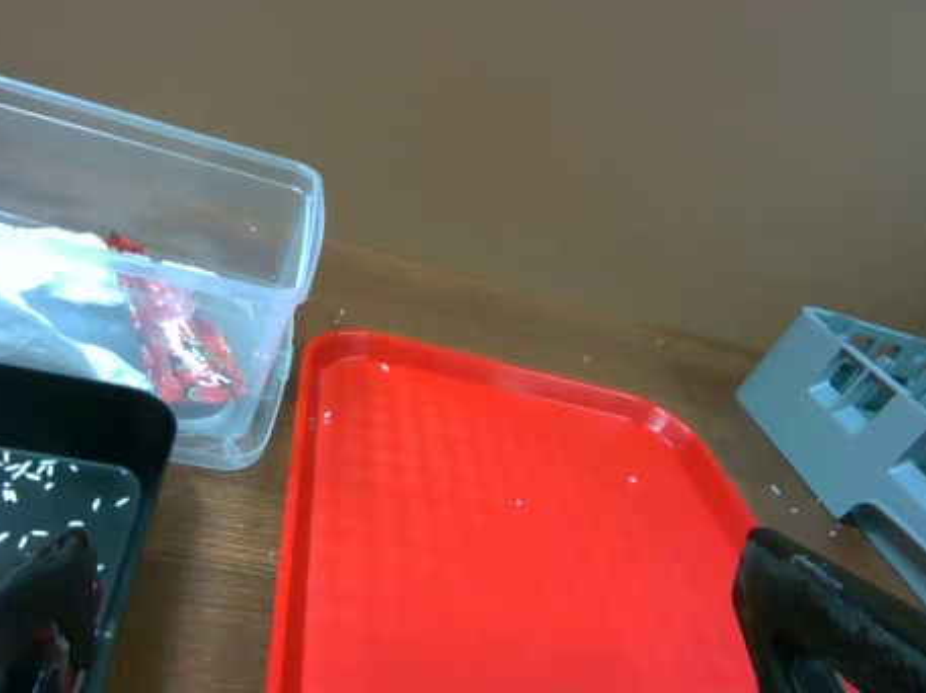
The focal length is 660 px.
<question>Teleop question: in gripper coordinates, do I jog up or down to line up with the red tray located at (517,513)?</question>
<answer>It's down.</answer>
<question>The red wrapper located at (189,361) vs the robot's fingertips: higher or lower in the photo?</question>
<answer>The red wrapper located at (189,361) is higher in the photo.</answer>
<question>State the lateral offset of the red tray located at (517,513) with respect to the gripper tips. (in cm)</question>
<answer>5.5cm right.</answer>
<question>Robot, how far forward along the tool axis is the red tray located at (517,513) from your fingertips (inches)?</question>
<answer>Around 8.7in to go.</answer>
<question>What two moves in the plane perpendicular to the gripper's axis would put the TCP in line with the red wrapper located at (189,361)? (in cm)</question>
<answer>The gripper should go 10.6cm left and 7.3cm down.</answer>
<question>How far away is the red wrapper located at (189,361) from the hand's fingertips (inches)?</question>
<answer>It measures 9.1in.</answer>
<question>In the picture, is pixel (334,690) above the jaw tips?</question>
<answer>No.</answer>
